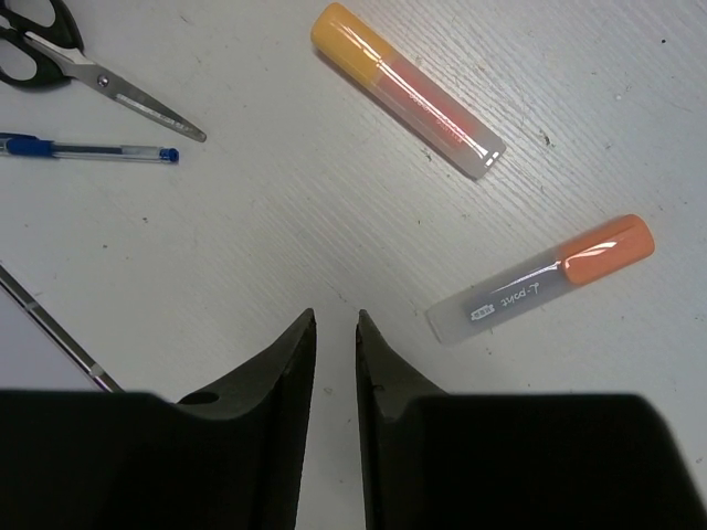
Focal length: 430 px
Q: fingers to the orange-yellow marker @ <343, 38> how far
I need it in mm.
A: 152
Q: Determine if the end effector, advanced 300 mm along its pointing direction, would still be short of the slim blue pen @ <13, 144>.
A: No
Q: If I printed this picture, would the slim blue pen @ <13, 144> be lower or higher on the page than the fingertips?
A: Higher
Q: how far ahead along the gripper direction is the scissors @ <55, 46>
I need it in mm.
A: 189
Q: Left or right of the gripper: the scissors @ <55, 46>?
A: left
